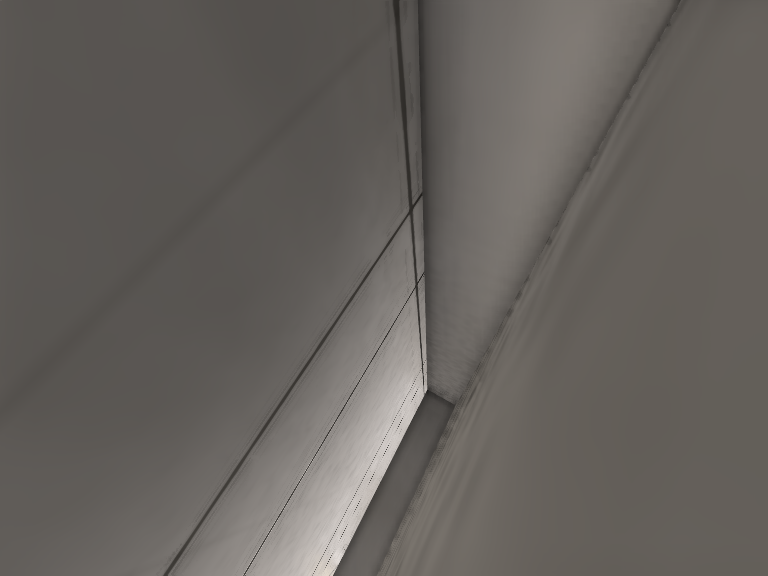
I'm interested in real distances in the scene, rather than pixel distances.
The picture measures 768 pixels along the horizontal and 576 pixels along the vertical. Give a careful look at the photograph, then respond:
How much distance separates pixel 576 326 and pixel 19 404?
0.193 m

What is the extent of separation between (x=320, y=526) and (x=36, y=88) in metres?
0.841

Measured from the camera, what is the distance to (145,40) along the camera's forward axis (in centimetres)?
10.8

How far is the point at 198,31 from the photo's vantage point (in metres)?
0.120

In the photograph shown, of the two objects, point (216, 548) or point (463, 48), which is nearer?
point (463, 48)

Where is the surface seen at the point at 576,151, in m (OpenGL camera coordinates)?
(0.159, 0.113, -0.260)

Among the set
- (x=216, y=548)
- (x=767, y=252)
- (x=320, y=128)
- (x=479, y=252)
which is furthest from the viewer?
(x=479, y=252)

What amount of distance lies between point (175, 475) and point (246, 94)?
239 millimetres

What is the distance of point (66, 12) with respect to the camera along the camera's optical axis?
9.1 cm

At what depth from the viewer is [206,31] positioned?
12.3 cm

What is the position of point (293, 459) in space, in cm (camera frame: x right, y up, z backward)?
(-11.2, -21.2, -38.9)

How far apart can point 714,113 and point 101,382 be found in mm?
217

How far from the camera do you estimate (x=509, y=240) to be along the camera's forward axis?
1.279 feet

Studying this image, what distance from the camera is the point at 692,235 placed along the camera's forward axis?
4.1 cm

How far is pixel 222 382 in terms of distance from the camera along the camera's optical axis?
0.215m

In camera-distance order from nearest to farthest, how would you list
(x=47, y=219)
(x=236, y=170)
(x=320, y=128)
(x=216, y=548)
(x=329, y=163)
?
(x=47, y=219) → (x=236, y=170) → (x=320, y=128) → (x=329, y=163) → (x=216, y=548)

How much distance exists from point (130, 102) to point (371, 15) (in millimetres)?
158

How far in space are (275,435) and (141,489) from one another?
0.446 ft

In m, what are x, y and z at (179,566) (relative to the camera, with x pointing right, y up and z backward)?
(-0.170, -0.232, -0.262)

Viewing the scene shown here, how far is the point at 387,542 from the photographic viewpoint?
1.358m

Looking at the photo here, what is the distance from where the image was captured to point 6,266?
0.331 ft

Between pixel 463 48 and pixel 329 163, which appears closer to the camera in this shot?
pixel 329 163

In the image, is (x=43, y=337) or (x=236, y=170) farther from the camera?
(x=236, y=170)
